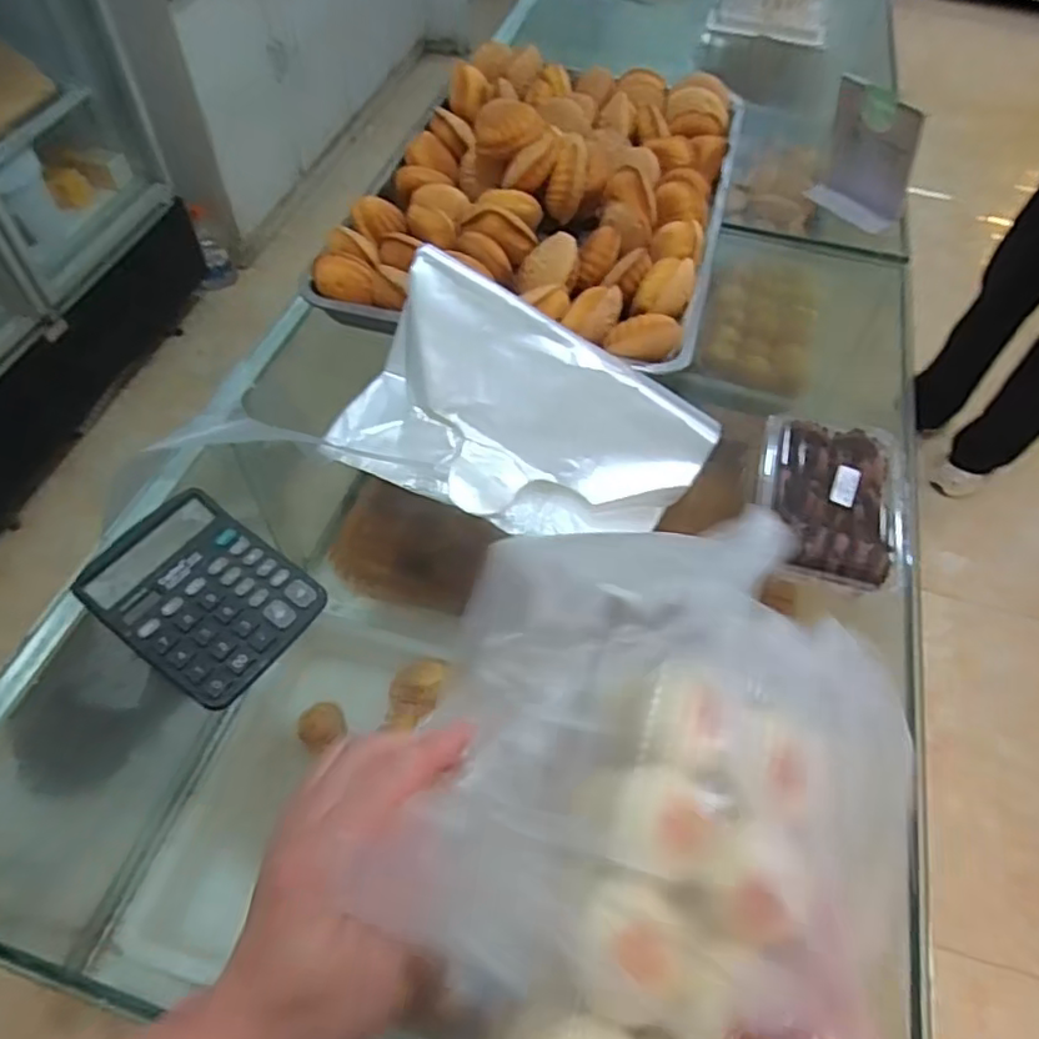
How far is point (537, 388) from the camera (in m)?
0.593
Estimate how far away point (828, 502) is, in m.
0.580
